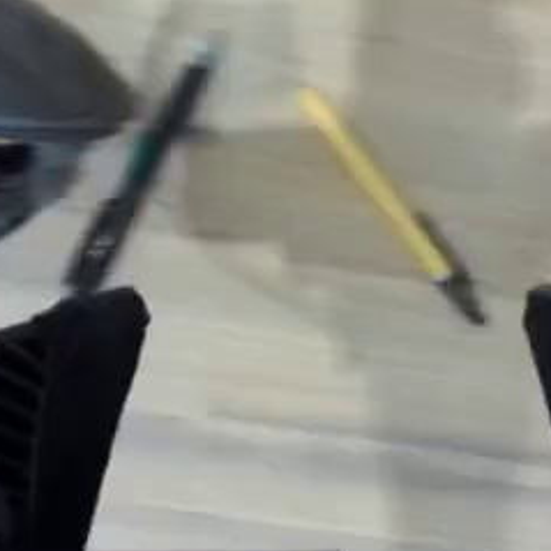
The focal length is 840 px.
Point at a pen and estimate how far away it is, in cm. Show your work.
Location: (418, 231)
Opposite edges: (306, 89), (486, 320)
Span in the image = sqrt((486 - 306)^2 + (320 - 89)^2) = 293 px
True span ≈ 14.3 cm
Distance = focal length * true span / span in the image = 840 * 14.3 / 293 = 41.0 cm
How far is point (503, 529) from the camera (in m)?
0.46
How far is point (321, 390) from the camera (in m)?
0.42
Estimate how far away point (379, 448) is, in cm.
43.7
